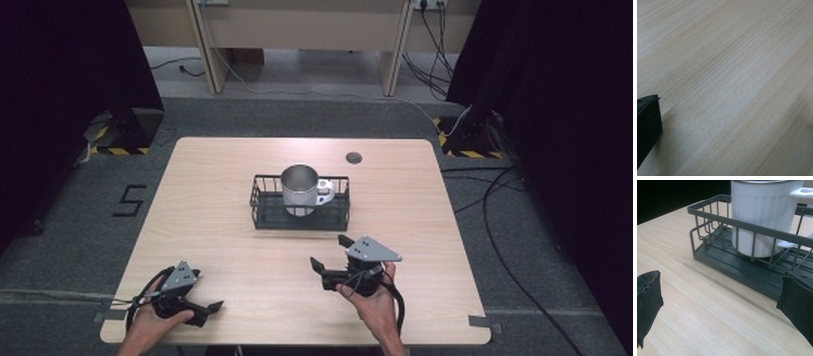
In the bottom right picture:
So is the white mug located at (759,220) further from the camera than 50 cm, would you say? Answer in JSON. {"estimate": false}
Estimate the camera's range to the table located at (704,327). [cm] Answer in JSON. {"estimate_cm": 20.4}
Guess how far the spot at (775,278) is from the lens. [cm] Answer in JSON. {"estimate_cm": 24.4}
